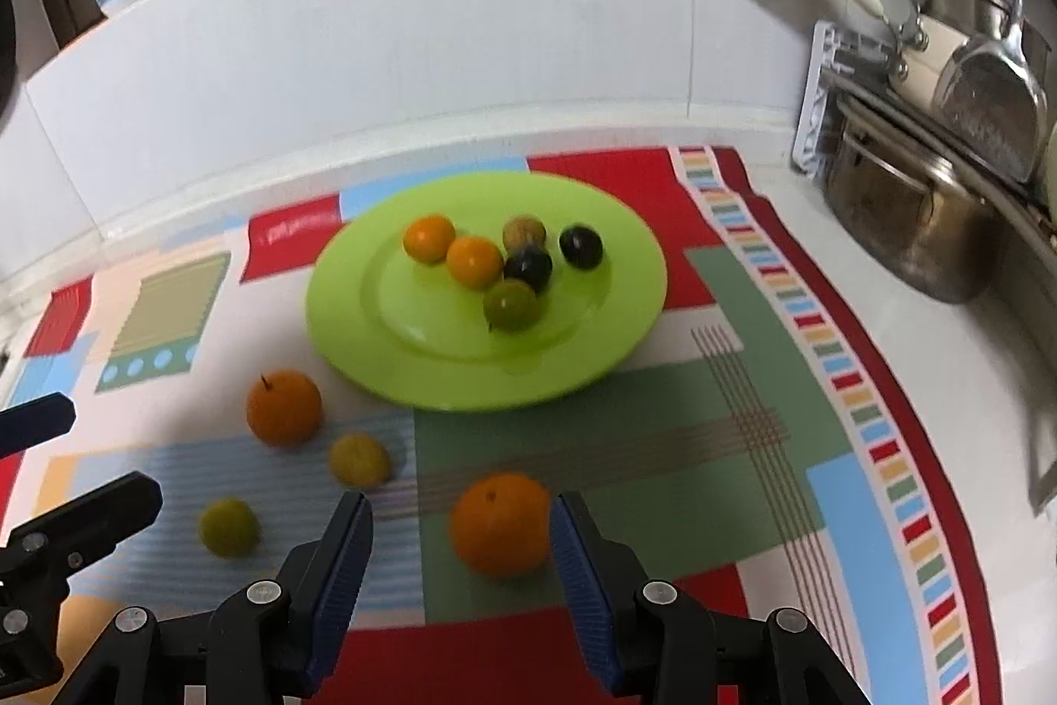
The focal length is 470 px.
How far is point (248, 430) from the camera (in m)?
0.242
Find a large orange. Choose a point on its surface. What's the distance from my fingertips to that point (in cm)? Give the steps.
Where the fingertips would meet: at (464, 506), depth ≈ 12.9 cm
Large orange: at (501, 524), depth ≈ 15.9 cm
Forward = object depth - fingertip depth = 15.9 - 12.9 = 3.0 cm
Right of the fingertips ≈ 1.4 cm
Down from the fingertips ≈ 1.6 cm
Total distance = sqrt(forward^2 + right^2 + down^2) = sqrt(3.0^2 + 1.4^2 + 1.6^2) = 3.7 cm
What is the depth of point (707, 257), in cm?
28.0
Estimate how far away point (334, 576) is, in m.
0.084
